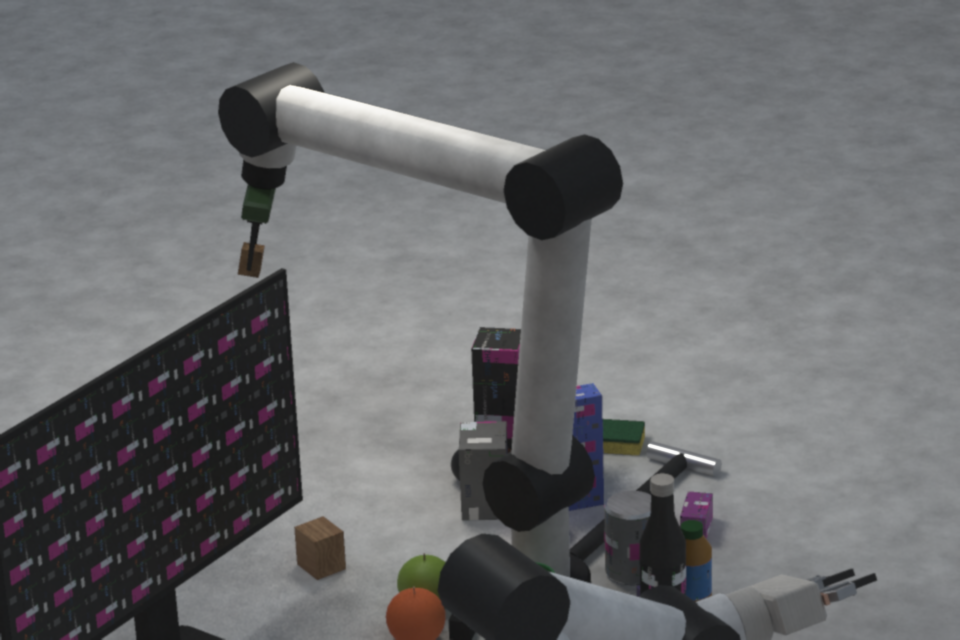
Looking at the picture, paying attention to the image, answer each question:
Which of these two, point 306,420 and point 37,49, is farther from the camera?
point 37,49

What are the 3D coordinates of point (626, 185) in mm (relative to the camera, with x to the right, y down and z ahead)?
(260, -239, 5021)

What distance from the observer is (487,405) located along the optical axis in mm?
4082

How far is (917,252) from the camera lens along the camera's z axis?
473.4 centimetres

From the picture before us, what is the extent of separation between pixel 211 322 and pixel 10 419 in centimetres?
88.4

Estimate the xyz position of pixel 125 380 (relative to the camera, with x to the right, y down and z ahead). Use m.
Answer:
(-0.429, 0.073, 3.422)

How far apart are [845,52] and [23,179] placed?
162.6 cm

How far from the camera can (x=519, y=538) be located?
12.298 feet

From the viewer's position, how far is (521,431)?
366.9 cm

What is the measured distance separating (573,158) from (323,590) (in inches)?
29.76

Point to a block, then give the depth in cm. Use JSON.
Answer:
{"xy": [320, 548], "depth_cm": 385.6}

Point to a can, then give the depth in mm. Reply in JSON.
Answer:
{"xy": [625, 534], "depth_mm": 3795}

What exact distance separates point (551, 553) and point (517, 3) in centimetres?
232.8

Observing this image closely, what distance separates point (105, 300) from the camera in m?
4.677

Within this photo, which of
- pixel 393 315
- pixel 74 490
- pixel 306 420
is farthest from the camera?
pixel 393 315

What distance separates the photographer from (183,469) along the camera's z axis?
355.9cm

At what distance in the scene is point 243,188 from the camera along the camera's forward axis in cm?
506.7

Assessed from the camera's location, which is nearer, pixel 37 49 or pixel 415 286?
pixel 415 286

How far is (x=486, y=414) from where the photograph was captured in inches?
160.99
